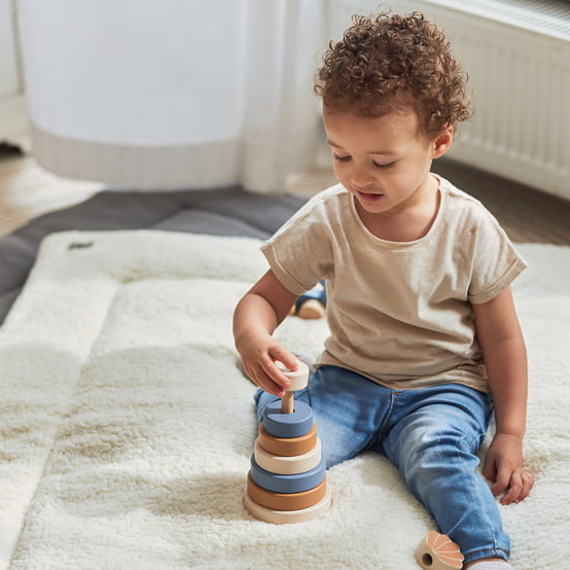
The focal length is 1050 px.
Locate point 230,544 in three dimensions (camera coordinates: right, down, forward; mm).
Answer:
(-60, 290, 1158)

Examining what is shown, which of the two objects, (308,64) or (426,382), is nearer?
(426,382)

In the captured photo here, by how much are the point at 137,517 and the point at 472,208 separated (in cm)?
55

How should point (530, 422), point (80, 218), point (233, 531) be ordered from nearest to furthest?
point (233, 531) → point (530, 422) → point (80, 218)

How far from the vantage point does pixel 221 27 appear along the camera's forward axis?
2.07 metres

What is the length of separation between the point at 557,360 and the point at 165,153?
0.98 m

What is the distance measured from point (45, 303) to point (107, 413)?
34cm

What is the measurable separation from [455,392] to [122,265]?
0.68 meters

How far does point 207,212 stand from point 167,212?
0.08 m

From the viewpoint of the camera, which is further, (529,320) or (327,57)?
(529,320)

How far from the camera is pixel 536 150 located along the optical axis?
81.7 inches

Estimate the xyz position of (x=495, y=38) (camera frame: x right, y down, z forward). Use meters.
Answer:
(0.40, -0.47, 2.01)

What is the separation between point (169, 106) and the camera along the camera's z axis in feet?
6.94

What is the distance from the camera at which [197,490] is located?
1244 mm

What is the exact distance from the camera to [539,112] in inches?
80.1

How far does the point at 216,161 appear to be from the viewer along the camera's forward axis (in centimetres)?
219

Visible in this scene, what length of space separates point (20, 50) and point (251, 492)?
58.8 inches

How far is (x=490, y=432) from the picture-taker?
1.35 metres

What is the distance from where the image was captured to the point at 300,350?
152cm

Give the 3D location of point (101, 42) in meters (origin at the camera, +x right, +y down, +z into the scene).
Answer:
(-0.36, -0.47, 2.04)

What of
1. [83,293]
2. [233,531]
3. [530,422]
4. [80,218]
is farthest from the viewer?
[80,218]

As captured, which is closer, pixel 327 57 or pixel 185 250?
pixel 327 57

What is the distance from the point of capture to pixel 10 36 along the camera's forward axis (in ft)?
7.65
